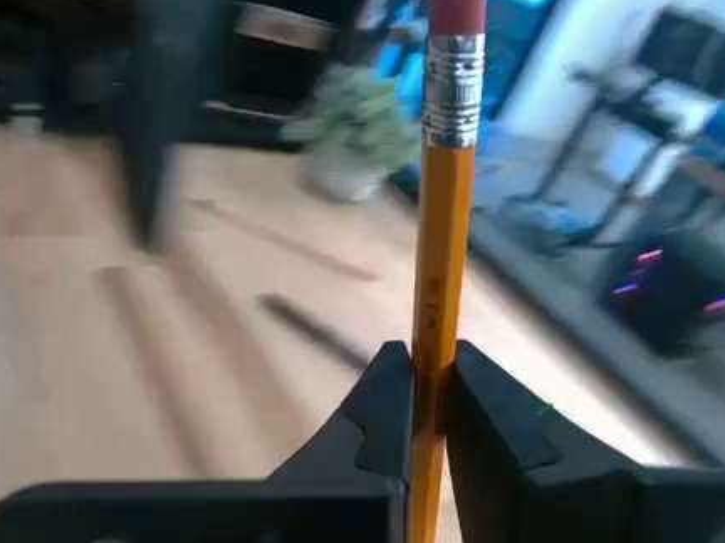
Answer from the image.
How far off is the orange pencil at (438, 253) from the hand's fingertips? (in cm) approximately 3.1 cm
